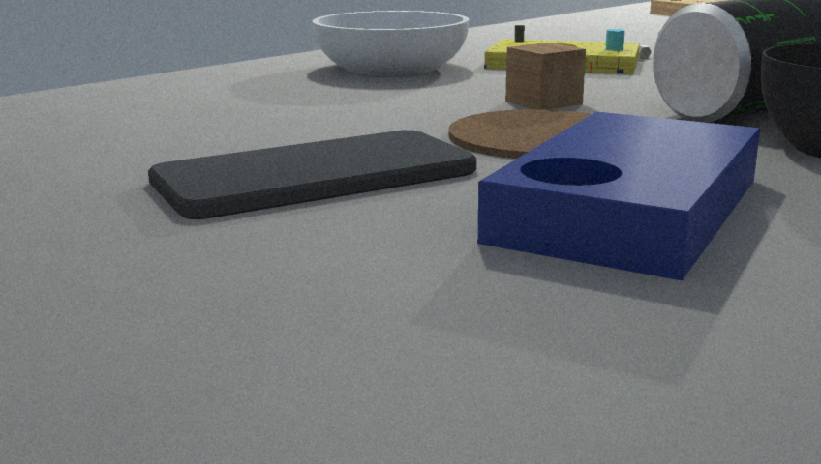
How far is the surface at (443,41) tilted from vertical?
about 13 degrees
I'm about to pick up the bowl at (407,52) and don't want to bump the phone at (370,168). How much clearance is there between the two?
about 6.7 inches
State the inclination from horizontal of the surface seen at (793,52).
about 89 degrees
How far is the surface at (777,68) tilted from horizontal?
about 89 degrees
